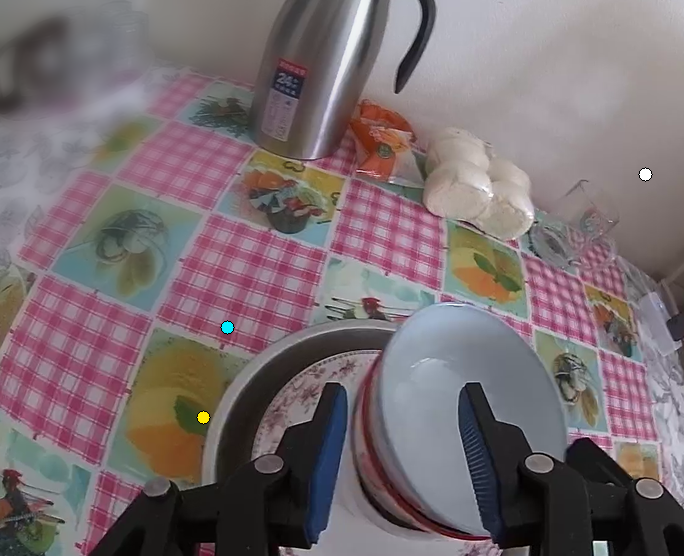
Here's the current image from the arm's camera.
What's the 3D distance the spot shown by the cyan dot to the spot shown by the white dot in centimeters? 69.2 centimetres
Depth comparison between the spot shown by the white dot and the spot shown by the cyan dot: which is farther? the spot shown by the white dot
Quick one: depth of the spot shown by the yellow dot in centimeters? 24.9 centimetres
